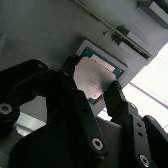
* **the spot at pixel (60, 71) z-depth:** 0.114 meters
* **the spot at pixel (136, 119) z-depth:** 0.101 meters
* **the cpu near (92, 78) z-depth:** 0.148 meters
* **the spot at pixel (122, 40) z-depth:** 0.120 meters
